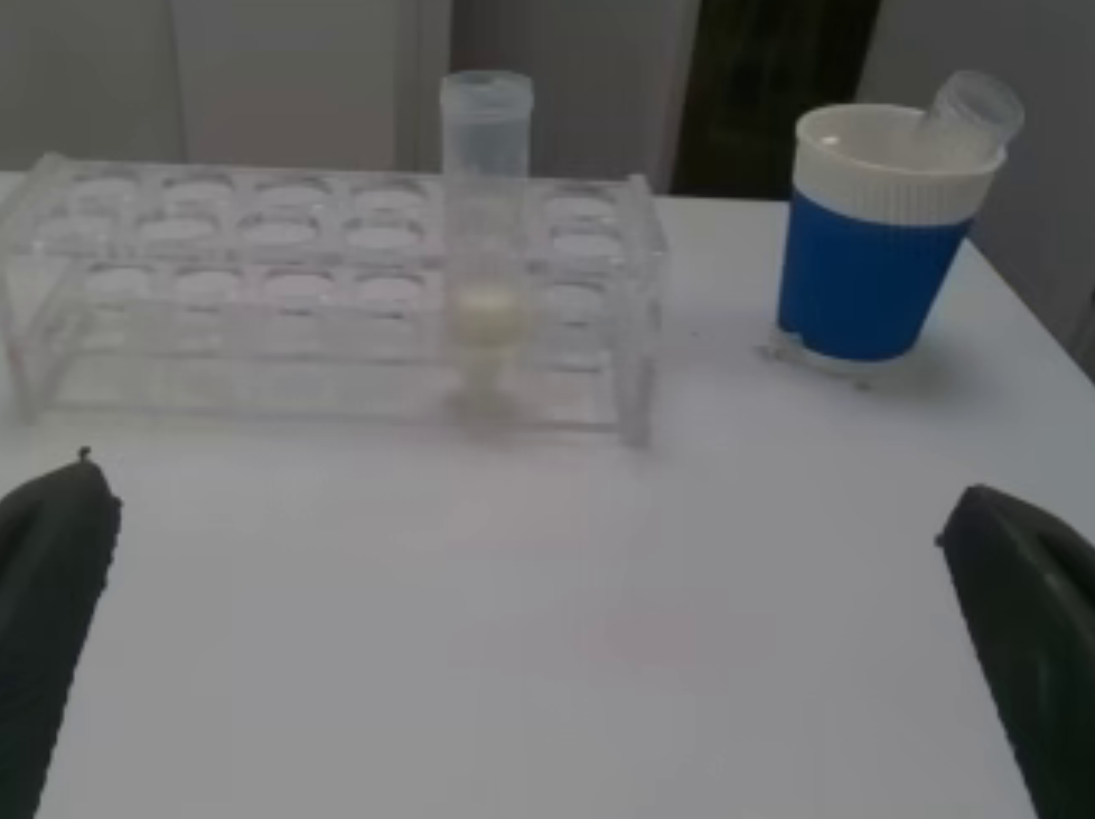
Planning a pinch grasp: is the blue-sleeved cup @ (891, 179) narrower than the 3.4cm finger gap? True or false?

False

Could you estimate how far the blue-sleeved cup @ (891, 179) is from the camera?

39.6cm

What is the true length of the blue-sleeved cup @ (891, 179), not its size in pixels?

10.3cm

